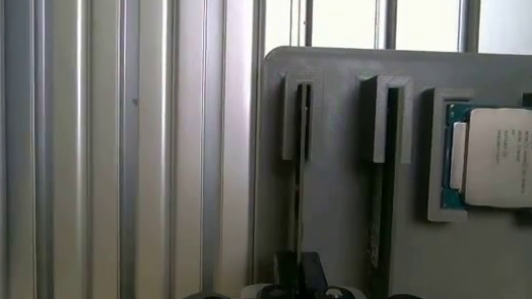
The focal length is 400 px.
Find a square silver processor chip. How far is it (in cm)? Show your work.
Pixel: (510, 144)
Endpoints: (506, 206), (513, 109)
Size in the image = sqrt((513 - 506)^2 + (206 - 109)^2) = 97 px
Actual size ≈ 4.2 cm
Distance = focal length * actual size / size in the image = 400 * 4.2 / 97 = 17.3 cm
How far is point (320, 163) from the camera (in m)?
0.183
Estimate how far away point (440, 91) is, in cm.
17.1
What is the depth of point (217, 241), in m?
0.192
